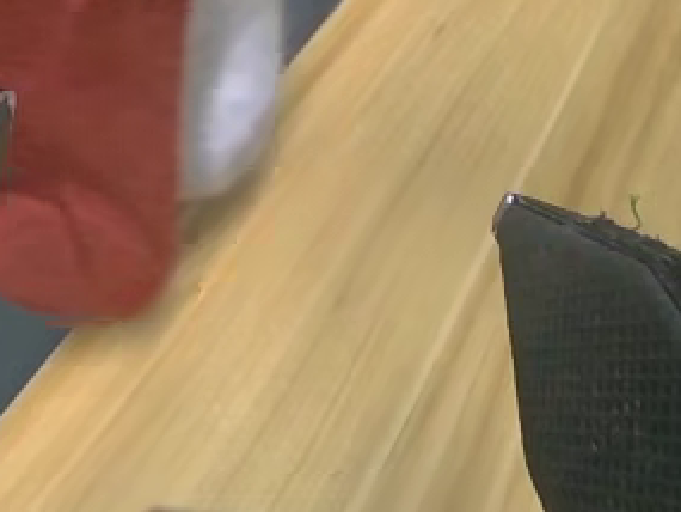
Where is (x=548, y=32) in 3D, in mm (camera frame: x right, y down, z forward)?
(85, -93, 401)

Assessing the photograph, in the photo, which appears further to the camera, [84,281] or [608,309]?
[84,281]

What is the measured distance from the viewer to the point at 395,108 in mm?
380

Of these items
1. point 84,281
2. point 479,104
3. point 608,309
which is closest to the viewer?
point 608,309

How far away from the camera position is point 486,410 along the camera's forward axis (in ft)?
0.999

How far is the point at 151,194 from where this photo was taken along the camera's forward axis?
10.30 inches

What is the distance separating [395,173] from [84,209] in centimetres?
13.6

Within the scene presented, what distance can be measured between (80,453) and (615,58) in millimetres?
256

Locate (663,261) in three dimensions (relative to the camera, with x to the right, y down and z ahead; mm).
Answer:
(27, 0, 87)

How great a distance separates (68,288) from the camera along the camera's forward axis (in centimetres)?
26.9

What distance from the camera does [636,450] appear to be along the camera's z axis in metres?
0.083

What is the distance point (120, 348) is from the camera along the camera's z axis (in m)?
0.308

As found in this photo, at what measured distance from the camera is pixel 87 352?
30.6cm

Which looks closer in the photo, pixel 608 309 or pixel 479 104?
pixel 608 309

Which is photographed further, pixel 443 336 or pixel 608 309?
pixel 443 336

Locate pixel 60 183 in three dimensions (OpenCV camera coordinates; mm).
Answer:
(-78, -20, 257)

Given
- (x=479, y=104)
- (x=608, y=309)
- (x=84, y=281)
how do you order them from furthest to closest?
(x=479, y=104) → (x=84, y=281) → (x=608, y=309)

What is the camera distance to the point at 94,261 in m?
0.268

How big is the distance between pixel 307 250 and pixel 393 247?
30 mm

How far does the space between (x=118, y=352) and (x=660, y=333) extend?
0.814ft

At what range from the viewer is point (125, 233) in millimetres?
268

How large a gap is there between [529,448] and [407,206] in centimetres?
25.2

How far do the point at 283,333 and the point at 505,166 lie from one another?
0.361 feet
